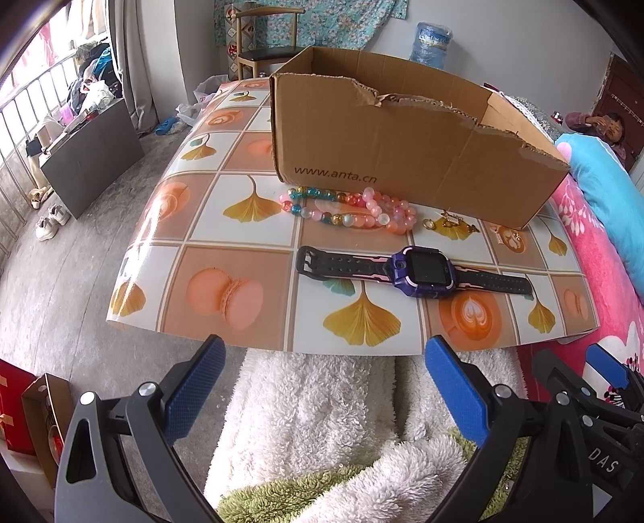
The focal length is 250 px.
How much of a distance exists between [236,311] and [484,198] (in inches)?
10.23

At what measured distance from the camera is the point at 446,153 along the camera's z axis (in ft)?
0.587

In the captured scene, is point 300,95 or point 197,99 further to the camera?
point 197,99

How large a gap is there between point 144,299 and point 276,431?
0.485 feet

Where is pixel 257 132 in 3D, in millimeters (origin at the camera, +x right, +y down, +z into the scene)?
(-91, -194, 300)

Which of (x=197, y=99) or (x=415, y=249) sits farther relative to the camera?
(x=197, y=99)

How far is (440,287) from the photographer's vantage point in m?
0.175

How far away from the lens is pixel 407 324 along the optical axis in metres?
0.173

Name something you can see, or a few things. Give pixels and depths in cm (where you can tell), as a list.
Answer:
- purple smartwatch (419, 272): 18.0 cm
- open cardboard box (403, 149): 18.5 cm
- chair (265, 48)
- patterned table (225, 258): 19.1 cm
- white fleecy garment (322, 402): 16.6 cm

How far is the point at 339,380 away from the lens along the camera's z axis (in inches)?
6.95

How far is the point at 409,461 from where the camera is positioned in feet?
0.403

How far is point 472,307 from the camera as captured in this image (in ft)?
0.600

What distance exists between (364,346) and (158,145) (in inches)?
64.24

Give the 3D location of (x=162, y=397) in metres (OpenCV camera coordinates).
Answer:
(-0.053, 0.042, 0.061)

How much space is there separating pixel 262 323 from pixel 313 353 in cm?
4.1

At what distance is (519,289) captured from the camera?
0.193 meters

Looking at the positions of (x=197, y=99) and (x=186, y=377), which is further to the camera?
(x=197, y=99)

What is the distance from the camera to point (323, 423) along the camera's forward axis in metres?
0.158
